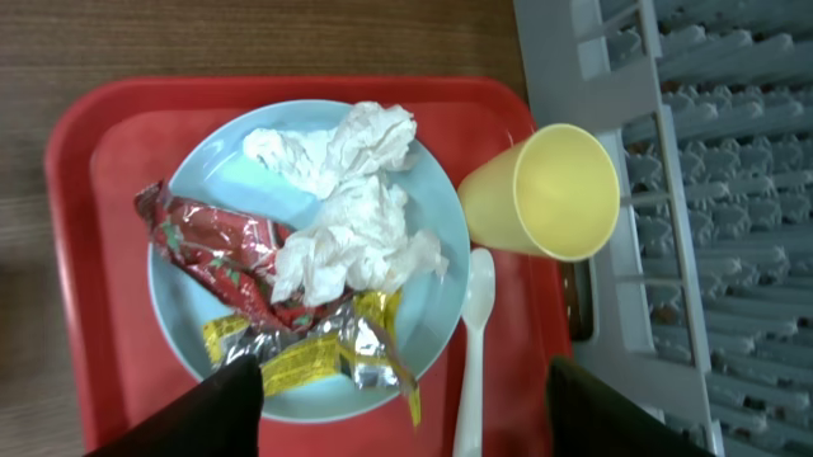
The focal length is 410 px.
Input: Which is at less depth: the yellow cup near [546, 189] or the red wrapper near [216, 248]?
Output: red wrapper
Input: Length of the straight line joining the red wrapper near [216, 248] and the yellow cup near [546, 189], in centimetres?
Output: 20
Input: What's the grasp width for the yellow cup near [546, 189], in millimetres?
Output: 92
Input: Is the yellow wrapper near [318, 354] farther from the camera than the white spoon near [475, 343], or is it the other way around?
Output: white spoon
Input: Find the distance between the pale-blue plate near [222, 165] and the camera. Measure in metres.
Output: 0.23
